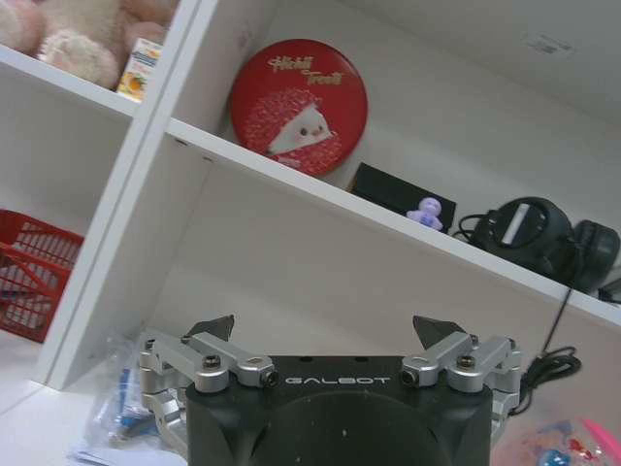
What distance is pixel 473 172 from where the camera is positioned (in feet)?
2.205

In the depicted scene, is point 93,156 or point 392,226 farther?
point 93,156

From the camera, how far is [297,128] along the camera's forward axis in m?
0.588

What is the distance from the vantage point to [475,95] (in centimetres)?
66.4

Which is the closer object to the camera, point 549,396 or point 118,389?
point 118,389

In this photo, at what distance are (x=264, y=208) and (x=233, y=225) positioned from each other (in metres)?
0.063

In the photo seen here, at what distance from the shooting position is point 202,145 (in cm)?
43.1

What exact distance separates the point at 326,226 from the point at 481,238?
10.15 inches

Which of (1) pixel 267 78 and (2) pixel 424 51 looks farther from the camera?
(2) pixel 424 51

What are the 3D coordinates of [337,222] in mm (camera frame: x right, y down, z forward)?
(56, -23, 677)

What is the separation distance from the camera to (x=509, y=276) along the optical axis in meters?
0.444

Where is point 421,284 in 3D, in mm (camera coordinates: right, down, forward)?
(208, 88, 681)

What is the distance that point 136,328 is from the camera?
627mm

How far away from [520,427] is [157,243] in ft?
2.344

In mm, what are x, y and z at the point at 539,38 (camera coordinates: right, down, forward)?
(336, -284, 540)

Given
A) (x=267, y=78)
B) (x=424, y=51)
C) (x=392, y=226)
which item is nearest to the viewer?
(x=392, y=226)

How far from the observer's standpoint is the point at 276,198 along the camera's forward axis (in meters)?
0.673

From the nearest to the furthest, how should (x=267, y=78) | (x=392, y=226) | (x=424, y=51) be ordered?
(x=392, y=226) < (x=267, y=78) < (x=424, y=51)

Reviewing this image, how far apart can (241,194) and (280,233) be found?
0.098m

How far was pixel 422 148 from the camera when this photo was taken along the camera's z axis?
668mm

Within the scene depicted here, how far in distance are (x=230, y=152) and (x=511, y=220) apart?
36.9cm

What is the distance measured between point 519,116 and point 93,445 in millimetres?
778

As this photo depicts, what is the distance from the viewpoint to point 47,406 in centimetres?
40.8
